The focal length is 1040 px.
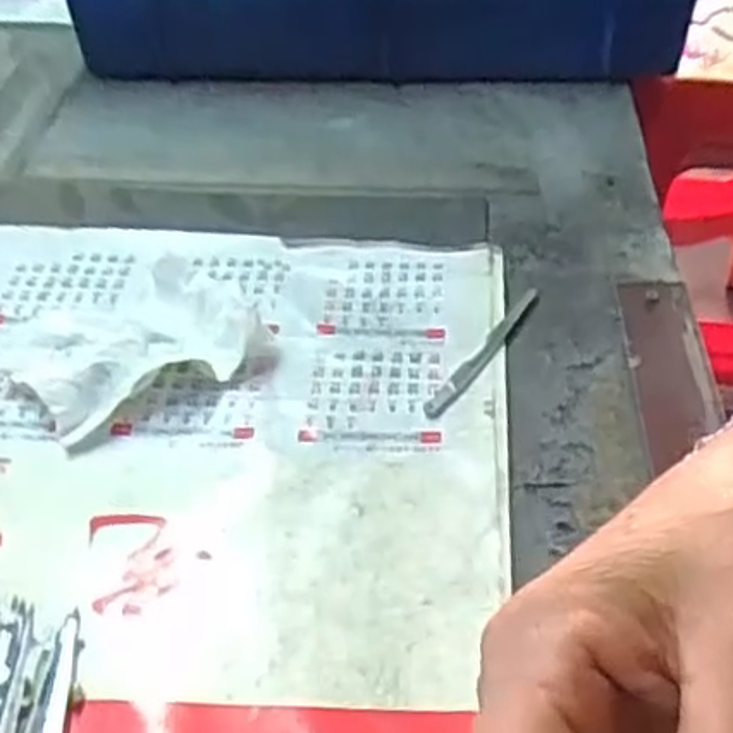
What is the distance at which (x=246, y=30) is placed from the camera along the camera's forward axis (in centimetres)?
69.1

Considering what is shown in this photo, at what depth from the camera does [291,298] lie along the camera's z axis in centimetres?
53.7

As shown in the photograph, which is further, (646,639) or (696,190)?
(696,190)

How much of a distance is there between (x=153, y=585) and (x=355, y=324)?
17.1 centimetres

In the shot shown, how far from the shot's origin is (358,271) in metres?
0.547

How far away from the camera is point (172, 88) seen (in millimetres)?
720

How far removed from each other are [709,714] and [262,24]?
1.943ft

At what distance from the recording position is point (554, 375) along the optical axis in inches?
18.80

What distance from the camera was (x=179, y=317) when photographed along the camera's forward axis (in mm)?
501

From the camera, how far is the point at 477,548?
407mm

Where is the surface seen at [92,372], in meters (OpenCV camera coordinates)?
(-0.122, 0.003, 0.476)

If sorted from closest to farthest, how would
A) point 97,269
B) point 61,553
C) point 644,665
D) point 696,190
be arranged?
point 644,665, point 61,553, point 97,269, point 696,190

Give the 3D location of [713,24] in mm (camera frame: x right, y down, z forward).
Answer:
(367, -362, 1078)

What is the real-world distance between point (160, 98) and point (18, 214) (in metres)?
0.157

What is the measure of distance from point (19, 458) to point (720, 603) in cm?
33.2

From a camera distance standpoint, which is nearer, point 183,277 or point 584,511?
point 584,511

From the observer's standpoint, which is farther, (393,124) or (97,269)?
(393,124)

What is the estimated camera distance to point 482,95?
2.265ft

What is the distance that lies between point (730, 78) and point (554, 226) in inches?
25.20

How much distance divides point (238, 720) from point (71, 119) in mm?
457

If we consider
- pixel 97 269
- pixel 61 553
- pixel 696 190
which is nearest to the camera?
pixel 61 553

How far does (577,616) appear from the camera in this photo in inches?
8.14

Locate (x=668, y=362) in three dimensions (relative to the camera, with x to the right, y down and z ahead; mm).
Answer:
(142, -2, 482)
